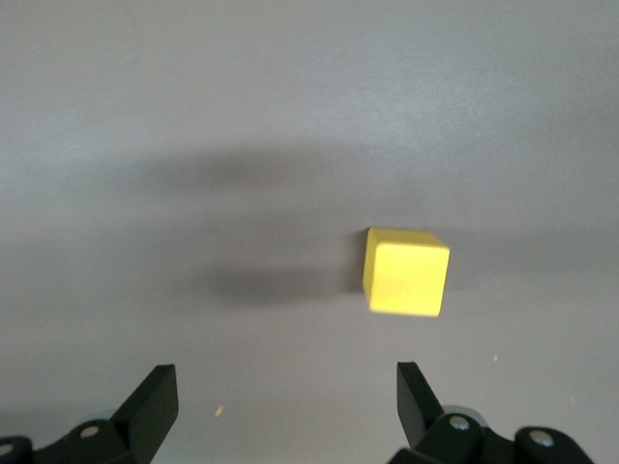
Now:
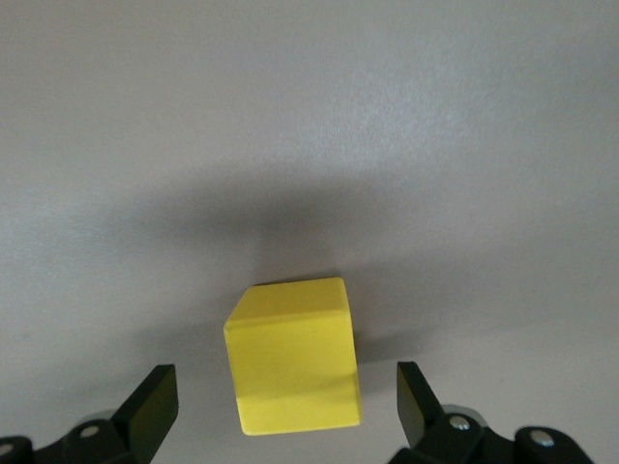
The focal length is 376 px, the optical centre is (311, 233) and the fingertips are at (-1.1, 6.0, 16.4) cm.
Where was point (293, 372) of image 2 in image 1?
[411, 277]
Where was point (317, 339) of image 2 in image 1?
[429, 260]
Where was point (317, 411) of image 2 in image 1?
[418, 302]
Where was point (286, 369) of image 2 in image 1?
[407, 275]
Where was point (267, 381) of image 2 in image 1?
[394, 280]
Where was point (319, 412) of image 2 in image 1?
[418, 303]
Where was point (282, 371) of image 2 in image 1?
[405, 275]
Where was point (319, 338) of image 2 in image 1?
[430, 260]
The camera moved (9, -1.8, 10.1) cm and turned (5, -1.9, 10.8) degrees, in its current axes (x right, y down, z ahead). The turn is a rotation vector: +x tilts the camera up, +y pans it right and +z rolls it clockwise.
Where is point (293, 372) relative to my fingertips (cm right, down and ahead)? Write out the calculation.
Same point in image 1: (411, 277)
Lens distortion: small
With the camera's turn undone = (411, 277) rotated by (-5, 1.9, -10.8) degrees = (435, 290)
Shift in x = 435 - 293 = 142 px
Pixels from centre = 435 - 311 = 124 px
Depth = (focal length * move right - pixels from centre * move ahead) / shift = (376 * 9 - 124 * 10.1) / 142 = (3384 - 1252.4) / 142 = 2131.6 / 142 = 15.0 cm
Right of the camera = (x - centre x) * depth / focal length = (293 - 311) * 15.0 / 376 = -0.7 cm
Down from the camera = (y - centre y) * depth / focal length = (372 - 233) * 15.0 / 376 = 5.5 cm
From the fingertips = (right, down, depth) - fingertips = (-0.7, 5.5, 15.0) - (-1.1, 6.0, 16.4) = (0.4, -0.5, -1.4) cm
Between the fingers? yes
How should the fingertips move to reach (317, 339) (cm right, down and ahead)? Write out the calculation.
Same point in image 1: (429, 260)
Lens distortion: small
With the camera's turn undone = (429, 260) rotated by (-5, 1.9, -10.8) degrees = (450, 269)
Shift in x = 450 - 317 = 133 px
Pixels from centre = 450 - 311 = 139 px
Depth = (focal length * move right - pixels from centre * move ahead) / shift = (376 * 9 - 139 * 10.1) / 133 = (3384 - 1403.9) / 133 = 1980.1 / 133 = 14.9 cm
Right of the camera = (x - centre x) * depth / focal length = (317 - 311) * 14.9 / 376 = 0.2 cm
Down from the camera = (y - centre y) * depth / focal length = (339 - 233) * 14.9 / 376 = 4.2 cm
From the fingertips = (right, down, depth) - fingertips = (0.2, 4.2, 14.9) - (-1.1, 6.0, 16.4) = (1.3, -1.8, -1.5) cm
Between the fingers? no
